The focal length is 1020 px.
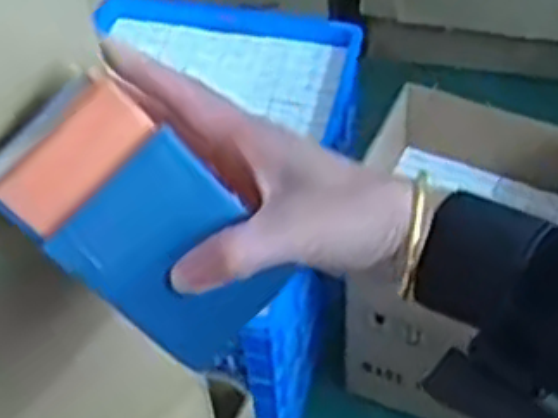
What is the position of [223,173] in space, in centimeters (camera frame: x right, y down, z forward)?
(-2.6, -1.7, 50.1)

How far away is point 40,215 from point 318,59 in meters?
1.35

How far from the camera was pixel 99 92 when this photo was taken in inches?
18.18

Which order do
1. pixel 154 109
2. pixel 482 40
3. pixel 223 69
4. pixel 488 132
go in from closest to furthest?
pixel 154 109, pixel 488 132, pixel 223 69, pixel 482 40

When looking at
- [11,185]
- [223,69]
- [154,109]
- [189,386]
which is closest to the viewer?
[11,185]

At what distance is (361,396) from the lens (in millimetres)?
1687

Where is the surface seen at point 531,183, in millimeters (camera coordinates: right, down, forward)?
(398, -40, 1580)

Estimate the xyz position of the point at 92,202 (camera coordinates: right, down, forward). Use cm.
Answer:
(-8.1, -0.3, 45.9)

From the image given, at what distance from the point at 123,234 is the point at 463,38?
1916mm

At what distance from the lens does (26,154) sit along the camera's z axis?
45.8cm

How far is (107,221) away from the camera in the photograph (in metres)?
0.46

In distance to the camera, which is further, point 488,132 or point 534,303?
point 488,132

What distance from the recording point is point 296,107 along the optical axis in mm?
1692

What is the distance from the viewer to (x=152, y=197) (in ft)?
1.52

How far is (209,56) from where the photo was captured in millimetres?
1860

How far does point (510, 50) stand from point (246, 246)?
6.396 ft

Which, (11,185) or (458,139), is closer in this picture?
(11,185)

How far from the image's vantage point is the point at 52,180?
0.46 meters

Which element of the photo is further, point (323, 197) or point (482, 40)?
point (482, 40)

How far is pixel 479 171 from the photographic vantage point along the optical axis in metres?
1.60

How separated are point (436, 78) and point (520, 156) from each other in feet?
2.68

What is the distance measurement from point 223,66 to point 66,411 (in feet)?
4.19
